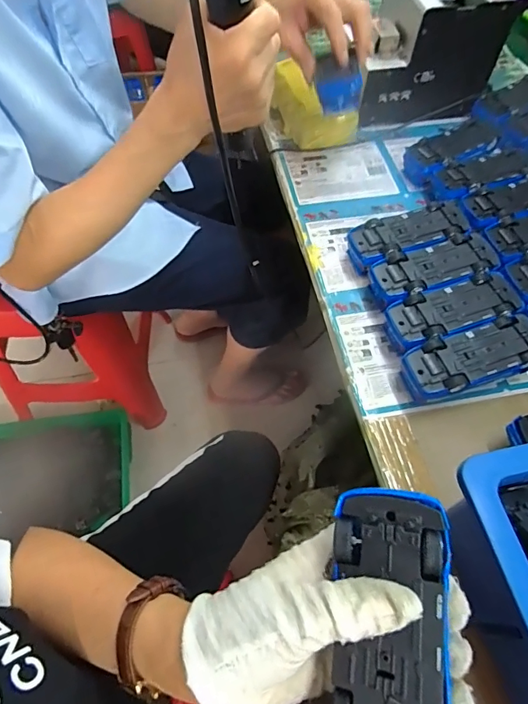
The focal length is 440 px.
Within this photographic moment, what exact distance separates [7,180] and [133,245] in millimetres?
261

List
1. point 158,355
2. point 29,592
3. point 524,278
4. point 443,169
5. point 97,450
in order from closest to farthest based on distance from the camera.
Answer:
point 29,592 < point 524,278 < point 443,169 < point 97,450 < point 158,355

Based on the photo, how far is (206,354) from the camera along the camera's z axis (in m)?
1.251

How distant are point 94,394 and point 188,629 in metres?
0.889

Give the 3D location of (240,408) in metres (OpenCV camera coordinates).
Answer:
(-0.063, 0.152, 1.184)

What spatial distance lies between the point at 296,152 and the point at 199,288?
0.888 feet

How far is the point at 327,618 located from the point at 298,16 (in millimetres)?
578

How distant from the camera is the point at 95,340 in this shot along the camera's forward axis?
0.960 m

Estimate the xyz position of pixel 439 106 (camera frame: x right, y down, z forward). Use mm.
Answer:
(245, -342, 616)

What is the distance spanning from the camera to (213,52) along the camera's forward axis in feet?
1.167

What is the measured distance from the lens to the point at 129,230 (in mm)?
691

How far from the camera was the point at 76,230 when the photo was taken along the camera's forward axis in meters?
0.455

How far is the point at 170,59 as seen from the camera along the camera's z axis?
1.277 feet

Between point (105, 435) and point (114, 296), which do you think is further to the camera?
point (105, 435)

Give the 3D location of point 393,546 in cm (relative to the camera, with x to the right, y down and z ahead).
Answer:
(6.1, 9.2, 20.8)

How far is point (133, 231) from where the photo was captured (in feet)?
2.282

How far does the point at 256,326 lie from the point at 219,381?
0.380m

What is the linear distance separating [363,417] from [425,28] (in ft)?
1.590

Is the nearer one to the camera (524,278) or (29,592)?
(29,592)

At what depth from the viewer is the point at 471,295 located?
438 mm

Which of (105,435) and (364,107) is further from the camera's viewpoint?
(105,435)

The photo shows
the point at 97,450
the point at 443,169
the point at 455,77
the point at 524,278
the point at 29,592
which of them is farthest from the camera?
the point at 97,450

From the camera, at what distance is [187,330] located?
1.235 meters
